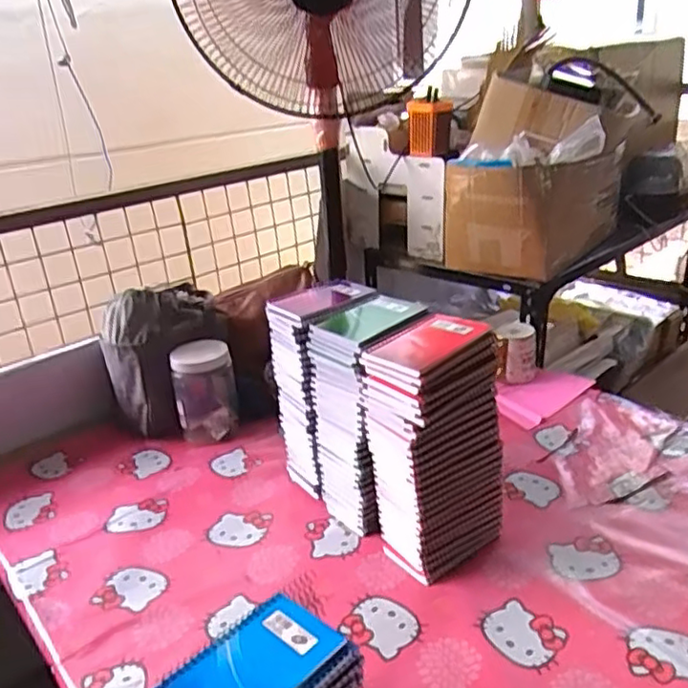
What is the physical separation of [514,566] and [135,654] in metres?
0.444

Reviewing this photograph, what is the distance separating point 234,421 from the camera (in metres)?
1.094

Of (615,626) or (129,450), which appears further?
(129,450)

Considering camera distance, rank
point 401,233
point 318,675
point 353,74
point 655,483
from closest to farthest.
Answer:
point 318,675 < point 655,483 < point 353,74 < point 401,233

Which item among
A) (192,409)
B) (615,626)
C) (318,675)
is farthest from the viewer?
(192,409)

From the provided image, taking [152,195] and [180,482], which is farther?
[152,195]

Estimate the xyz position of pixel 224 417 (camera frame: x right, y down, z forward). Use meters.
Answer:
(-0.203, 0.123, 1.079)

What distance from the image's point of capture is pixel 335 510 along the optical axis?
88.1 cm

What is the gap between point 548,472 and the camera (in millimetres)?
939

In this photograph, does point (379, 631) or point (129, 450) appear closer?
point (379, 631)

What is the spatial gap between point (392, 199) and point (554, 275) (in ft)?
1.328

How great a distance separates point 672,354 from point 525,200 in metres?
0.836

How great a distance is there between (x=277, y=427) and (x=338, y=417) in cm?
33.1

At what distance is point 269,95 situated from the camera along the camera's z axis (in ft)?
3.146

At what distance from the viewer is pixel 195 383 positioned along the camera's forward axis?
3.450 feet

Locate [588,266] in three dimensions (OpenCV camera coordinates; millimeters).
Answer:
(481, -153, 1259)

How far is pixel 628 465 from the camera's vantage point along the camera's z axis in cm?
92.7

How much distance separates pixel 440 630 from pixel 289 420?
1.178 feet

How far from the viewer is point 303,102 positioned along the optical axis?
962 millimetres

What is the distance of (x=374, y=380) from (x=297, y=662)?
302 mm

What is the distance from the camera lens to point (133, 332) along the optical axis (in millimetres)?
1049

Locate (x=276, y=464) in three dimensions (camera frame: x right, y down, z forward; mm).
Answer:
(-106, 190, 1003)

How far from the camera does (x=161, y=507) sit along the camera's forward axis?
925mm
